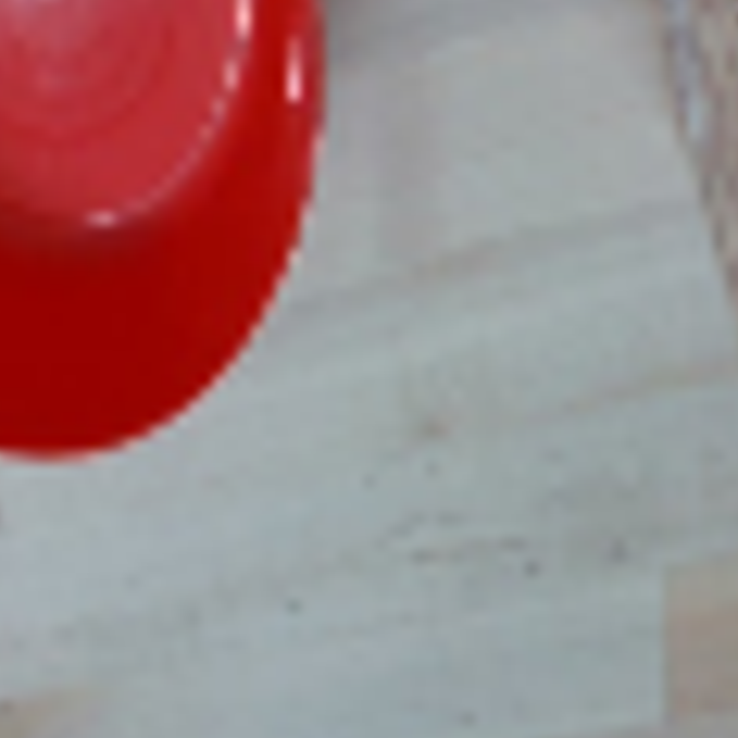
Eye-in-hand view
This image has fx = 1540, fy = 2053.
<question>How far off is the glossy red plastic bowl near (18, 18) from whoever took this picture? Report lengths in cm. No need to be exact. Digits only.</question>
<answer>34</answer>
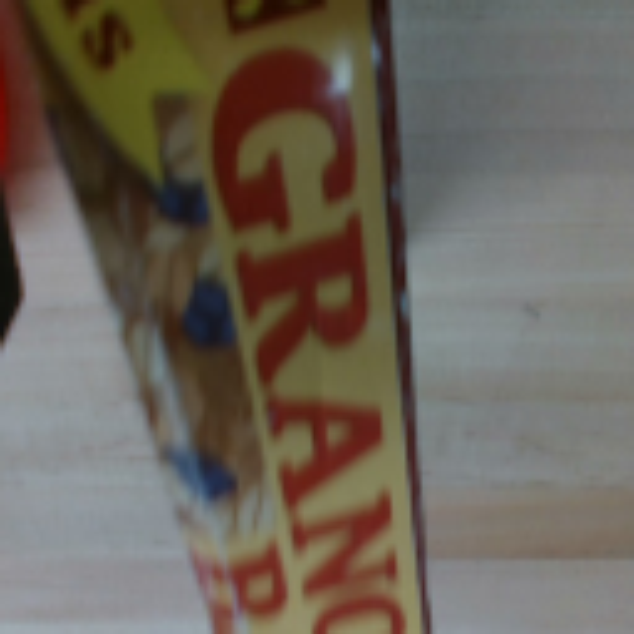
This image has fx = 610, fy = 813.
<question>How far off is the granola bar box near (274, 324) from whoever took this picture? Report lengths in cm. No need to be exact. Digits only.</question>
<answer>7</answer>
